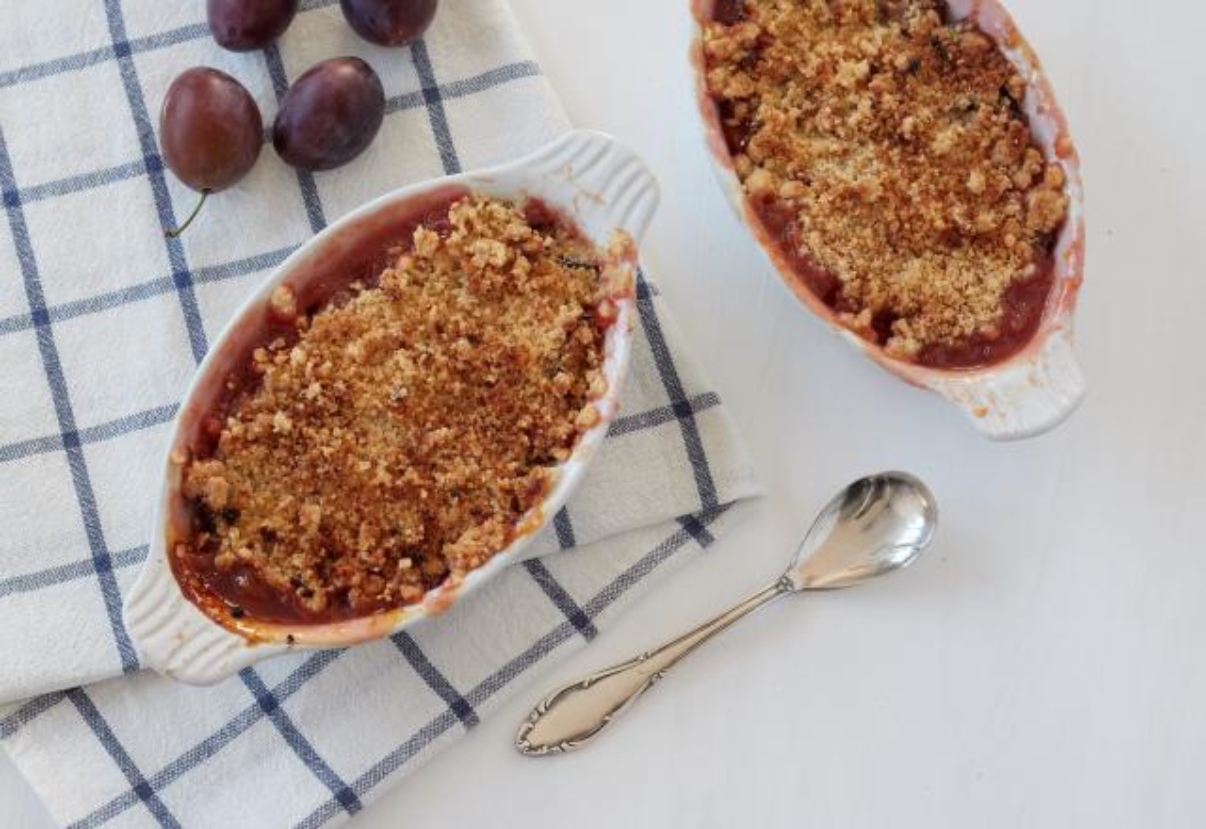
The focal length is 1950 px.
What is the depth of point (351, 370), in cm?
55.1
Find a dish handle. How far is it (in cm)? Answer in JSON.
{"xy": [183, 632], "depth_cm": 53.3}
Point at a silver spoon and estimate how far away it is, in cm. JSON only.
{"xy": [820, 564], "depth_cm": 60.4}
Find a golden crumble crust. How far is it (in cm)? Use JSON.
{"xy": [409, 417], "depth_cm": 55.3}
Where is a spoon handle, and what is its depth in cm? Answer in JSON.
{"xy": [619, 686], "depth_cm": 59.7}
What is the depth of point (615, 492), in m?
0.600
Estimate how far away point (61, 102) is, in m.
0.603
